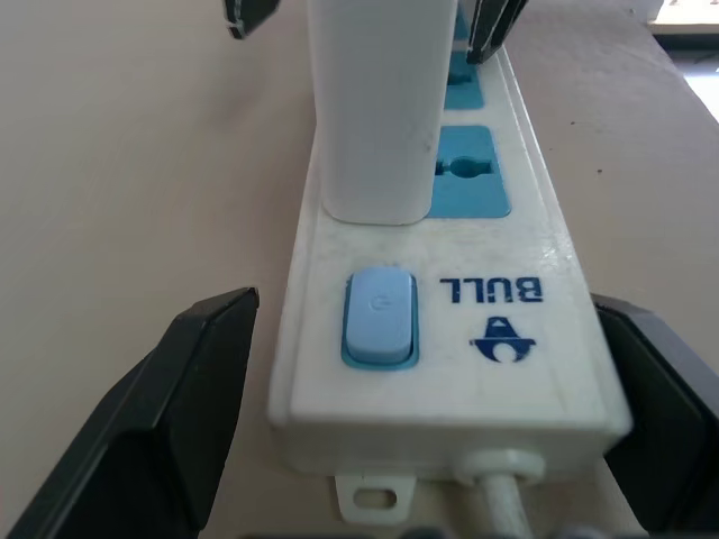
From where the picture was taken, point 234,372 is about 87 millimetres away.
The distance from point 680,481 to point 207,498 is 72 millimetres.
From the viewpoint, point 485,166 is farther than point 680,481 by approximately 42 millimetres.
